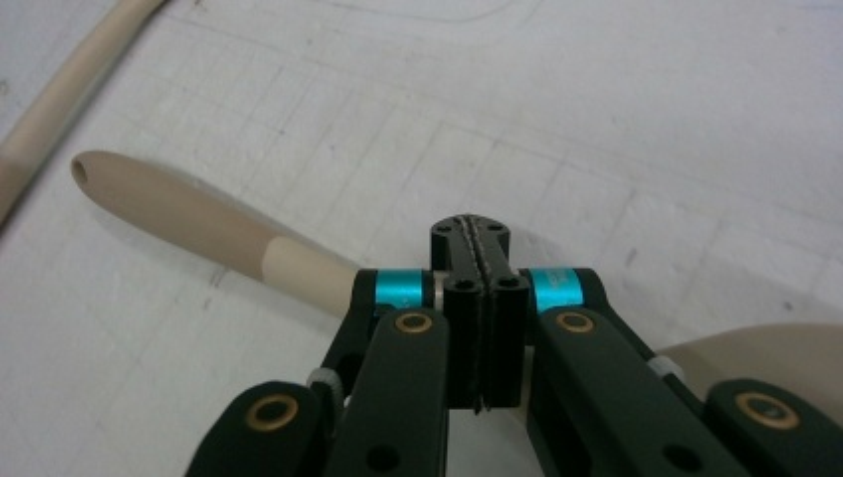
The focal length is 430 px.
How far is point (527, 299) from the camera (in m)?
0.075
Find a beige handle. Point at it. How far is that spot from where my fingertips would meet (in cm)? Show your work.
Where the fingertips would meet: pixel (456, 270), depth ≈ 11.2 cm
Beige handle: pixel (132, 189), depth ≈ 14.7 cm
Ahead = object depth - fingertip depth = 14.7 - 11.2 = 3.5 cm
Right of the fingertips ≈ -10.9 cm
Down from the fingertips ≈ -2.5 cm
Distance = √(ahead² + right² + down²) = √(3.5² + (-10.9)² + (-2.5)²) = 11.7 cm
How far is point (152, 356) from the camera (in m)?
0.145
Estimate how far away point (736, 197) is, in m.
0.095
